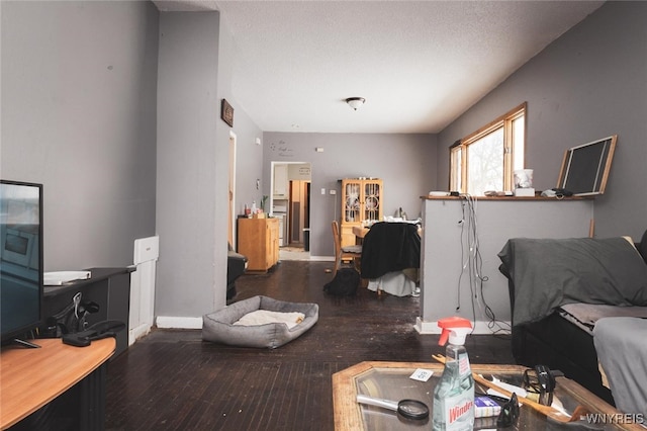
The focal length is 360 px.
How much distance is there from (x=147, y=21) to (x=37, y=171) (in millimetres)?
1625

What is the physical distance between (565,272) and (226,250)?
8.40 feet

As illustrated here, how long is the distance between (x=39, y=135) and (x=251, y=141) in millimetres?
4866

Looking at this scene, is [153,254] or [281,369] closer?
[281,369]

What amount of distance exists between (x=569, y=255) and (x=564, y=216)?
0.98 m

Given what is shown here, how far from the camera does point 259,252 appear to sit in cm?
559

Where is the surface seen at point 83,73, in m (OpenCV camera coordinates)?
(-1.36, -0.80, 2.03)

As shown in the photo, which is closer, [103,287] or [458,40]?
[103,287]

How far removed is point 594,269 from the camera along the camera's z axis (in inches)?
76.2

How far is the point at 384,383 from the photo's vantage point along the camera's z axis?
118 centimetres

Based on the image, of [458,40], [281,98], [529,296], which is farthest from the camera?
[281,98]

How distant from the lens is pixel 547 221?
2.82 m

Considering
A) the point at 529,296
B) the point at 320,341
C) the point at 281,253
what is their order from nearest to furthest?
the point at 529,296 < the point at 320,341 < the point at 281,253

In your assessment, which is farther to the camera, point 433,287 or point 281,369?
point 433,287

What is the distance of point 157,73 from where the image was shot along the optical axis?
9.55ft

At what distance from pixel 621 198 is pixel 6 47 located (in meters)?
3.64

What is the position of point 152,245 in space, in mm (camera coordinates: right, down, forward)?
(-1352, 235, 2828)

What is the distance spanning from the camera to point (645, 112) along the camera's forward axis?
232 centimetres

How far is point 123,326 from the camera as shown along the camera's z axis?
1.42 m

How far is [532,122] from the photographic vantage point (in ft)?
12.2

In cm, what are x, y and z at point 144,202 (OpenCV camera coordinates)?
(-138, -10, 276)

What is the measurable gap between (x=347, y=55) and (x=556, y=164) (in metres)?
2.28

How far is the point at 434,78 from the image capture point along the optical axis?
171 inches
